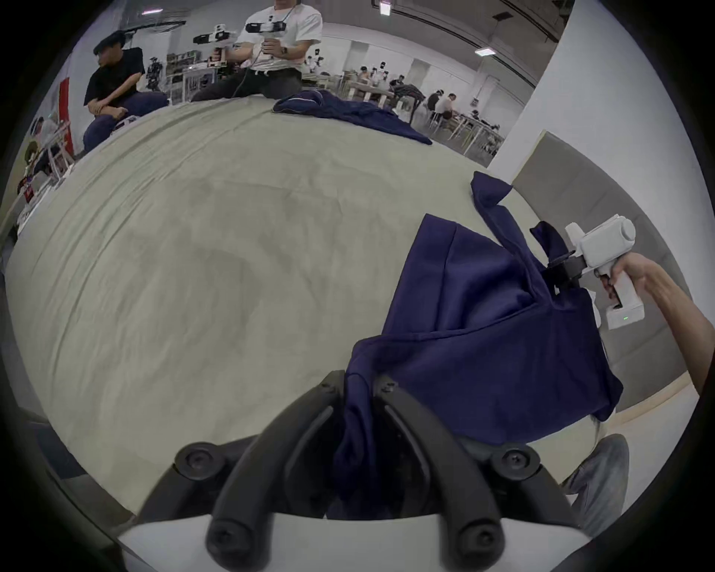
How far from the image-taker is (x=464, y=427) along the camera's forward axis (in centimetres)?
12.4

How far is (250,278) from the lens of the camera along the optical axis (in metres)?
0.170

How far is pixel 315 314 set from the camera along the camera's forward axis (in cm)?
17.1

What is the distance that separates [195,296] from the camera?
0.145 meters

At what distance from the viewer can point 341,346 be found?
0.162m

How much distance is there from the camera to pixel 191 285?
149 millimetres

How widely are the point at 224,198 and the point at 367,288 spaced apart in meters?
0.205

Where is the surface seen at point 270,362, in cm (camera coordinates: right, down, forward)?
(-6.4, 5.5, 13.9)

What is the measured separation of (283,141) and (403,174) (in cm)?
24.9

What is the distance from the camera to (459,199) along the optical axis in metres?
0.398

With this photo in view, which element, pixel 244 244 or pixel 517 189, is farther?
pixel 517 189

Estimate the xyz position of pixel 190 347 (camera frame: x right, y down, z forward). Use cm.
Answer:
(-12.7, 4.6, 12.4)

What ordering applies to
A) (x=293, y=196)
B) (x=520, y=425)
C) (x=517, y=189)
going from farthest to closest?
(x=517, y=189), (x=293, y=196), (x=520, y=425)

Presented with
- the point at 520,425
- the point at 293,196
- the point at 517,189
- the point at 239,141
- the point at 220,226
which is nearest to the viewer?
the point at 520,425

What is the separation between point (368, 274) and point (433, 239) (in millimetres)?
104

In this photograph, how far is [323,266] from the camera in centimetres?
20.0

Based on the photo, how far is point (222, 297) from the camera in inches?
6.03

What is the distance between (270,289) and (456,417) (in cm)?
18.1

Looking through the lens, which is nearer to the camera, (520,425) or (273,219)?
(520,425)

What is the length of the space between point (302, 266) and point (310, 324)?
5.8 cm

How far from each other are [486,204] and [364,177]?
29.0 centimetres

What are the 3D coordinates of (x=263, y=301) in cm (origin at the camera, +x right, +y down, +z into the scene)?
(-7.8, 1.2, 16.3)

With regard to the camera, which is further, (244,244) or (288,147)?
(288,147)
